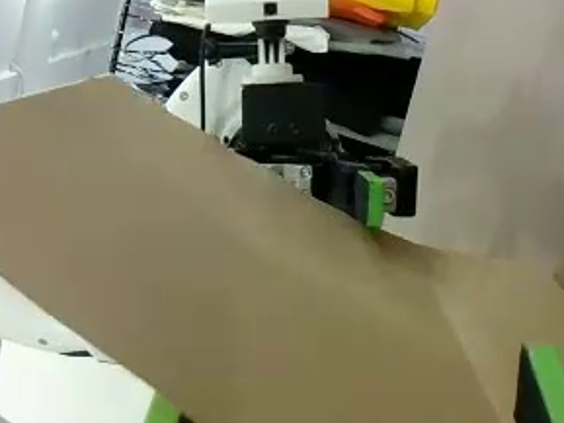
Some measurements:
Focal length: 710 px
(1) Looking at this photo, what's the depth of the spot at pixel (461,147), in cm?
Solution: about 60.1 cm
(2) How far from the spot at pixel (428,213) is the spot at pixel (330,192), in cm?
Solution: about 29.8 cm
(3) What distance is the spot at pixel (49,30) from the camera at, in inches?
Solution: about 177.1 in
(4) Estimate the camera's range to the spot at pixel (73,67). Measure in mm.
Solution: about 5243 mm
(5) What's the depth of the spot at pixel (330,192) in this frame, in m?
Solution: about 0.379 m
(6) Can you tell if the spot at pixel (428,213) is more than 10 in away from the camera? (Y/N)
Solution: Y
